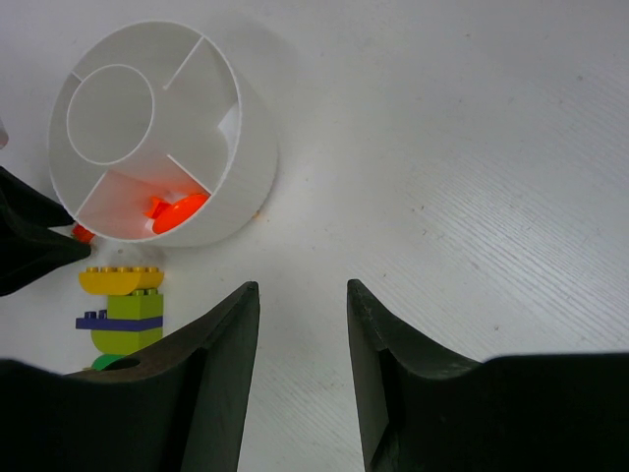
[INFO] the small green brick seen at column 144, row 304 side relative to gripper (left/right): left
